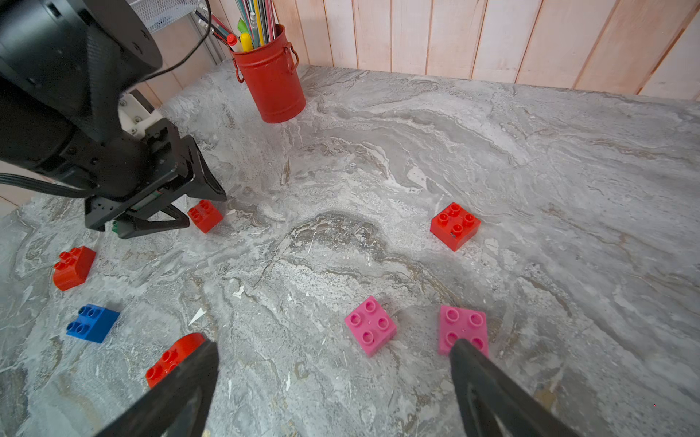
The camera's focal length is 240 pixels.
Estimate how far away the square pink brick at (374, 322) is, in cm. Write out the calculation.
Real size ≈ 3.2 cm
Edges: (356, 338), (386, 313)
Size in the image = sqrt((386 - 356)^2 + (338 - 313)^2) = 39 px
Distance from the camera = focal length * real size / size in the image = 240 * 3.2 / 39 = 19.7 cm
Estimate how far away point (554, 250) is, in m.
0.22
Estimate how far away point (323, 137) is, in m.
0.41
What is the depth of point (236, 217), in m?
0.35
